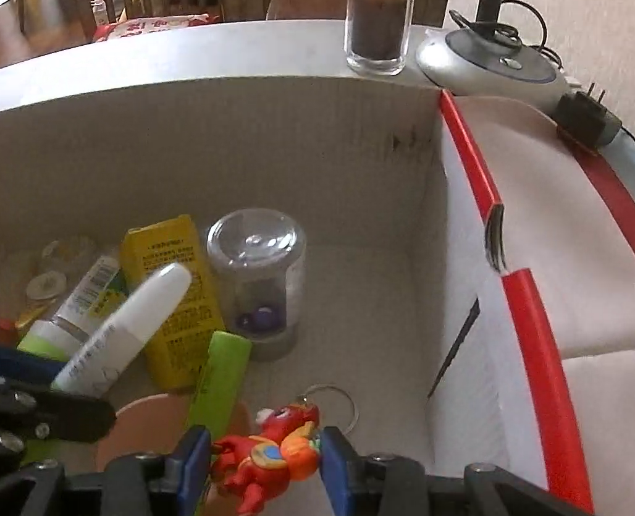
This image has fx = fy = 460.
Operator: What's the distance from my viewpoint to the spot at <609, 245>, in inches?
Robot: 12.0in.
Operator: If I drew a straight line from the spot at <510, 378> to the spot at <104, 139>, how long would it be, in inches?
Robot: 8.6in.
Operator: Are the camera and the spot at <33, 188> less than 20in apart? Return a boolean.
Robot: True
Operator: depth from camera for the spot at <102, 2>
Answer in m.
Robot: 2.248m.
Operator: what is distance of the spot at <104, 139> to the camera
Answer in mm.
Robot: 220mm.
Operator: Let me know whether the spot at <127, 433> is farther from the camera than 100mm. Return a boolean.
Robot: True
